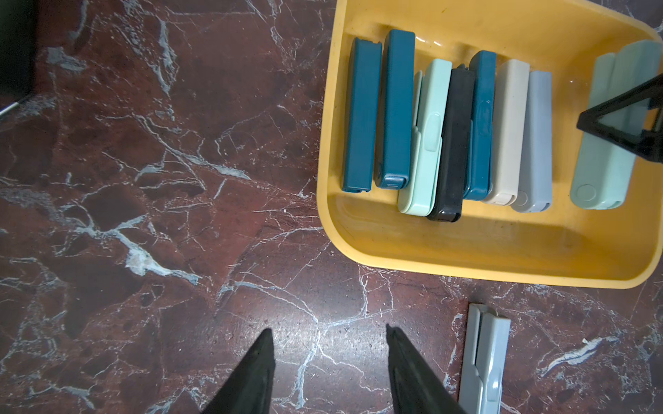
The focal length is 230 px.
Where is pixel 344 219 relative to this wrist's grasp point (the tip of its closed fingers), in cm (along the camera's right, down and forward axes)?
(1.4, -3.7, 14.4)

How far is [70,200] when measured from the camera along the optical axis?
207 millimetres

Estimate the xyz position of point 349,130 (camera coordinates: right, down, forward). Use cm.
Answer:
(1.7, -6.6, 21.8)

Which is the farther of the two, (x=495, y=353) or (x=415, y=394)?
(x=495, y=353)

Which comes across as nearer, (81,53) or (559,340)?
(81,53)

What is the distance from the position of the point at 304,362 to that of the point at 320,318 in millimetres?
45

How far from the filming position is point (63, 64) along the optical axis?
0.680 feet

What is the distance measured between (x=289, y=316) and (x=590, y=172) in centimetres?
31.7

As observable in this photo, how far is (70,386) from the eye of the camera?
0.672 ft

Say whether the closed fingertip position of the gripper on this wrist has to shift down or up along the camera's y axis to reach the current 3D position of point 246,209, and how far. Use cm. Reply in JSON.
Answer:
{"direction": "up", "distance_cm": 4.7}

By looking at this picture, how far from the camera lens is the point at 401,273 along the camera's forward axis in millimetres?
260

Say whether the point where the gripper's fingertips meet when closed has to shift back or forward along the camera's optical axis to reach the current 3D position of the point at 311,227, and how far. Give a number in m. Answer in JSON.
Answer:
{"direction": "forward", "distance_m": 0.148}

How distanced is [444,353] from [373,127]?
25.1 cm

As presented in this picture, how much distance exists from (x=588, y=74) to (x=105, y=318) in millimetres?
576

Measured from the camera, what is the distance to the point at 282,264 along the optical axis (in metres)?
0.24

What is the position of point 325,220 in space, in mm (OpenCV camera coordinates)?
(-4, 10, 172)

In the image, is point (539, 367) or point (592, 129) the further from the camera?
point (539, 367)

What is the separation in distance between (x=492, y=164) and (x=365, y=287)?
18.1 centimetres

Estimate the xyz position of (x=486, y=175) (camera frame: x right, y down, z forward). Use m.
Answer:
(0.157, -0.029, 0.234)

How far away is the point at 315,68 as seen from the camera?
0.25 m

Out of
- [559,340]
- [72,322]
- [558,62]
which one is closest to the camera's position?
[72,322]

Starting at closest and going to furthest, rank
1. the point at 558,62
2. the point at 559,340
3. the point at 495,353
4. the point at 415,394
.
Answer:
the point at 415,394
the point at 495,353
the point at 558,62
the point at 559,340

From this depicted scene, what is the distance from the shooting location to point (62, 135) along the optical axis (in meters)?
0.21

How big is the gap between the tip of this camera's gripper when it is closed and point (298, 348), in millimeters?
172

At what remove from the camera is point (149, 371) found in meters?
0.22

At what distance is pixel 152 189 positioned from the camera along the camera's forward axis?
0.716 feet

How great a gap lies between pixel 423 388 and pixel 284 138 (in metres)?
0.22
